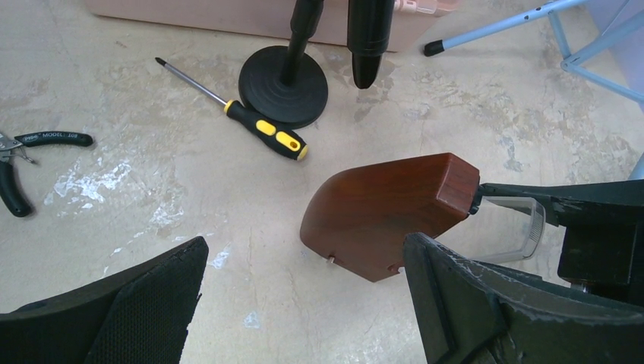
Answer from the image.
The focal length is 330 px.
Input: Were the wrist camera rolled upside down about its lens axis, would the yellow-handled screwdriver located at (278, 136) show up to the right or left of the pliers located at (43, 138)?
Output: left
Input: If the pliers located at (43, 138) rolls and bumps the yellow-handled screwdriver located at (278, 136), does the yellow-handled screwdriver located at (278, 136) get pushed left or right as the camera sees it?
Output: right
